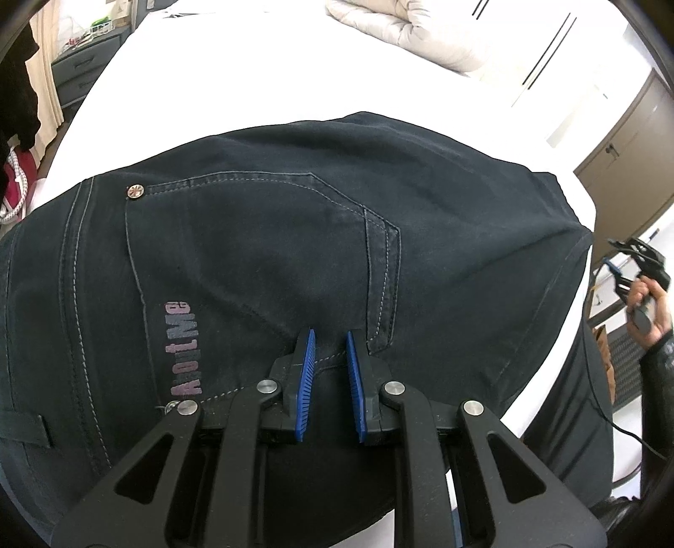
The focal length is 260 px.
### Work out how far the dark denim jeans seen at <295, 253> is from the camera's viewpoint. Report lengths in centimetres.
13.0 cm

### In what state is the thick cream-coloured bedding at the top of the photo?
The cream-coloured bedding is folded into a bundle.

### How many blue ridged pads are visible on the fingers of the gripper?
There are two blue ridged pads.

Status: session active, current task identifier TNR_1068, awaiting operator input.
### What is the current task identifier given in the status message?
The current task identifier is TNR_1068.

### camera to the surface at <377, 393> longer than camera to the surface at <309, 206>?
no

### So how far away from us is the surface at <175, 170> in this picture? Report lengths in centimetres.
13.2 cm

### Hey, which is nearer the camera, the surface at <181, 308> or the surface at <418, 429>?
the surface at <418, 429>

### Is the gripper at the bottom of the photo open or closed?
It is open.

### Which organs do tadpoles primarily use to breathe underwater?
Tadpoles primarily use gills to breathe underwater.

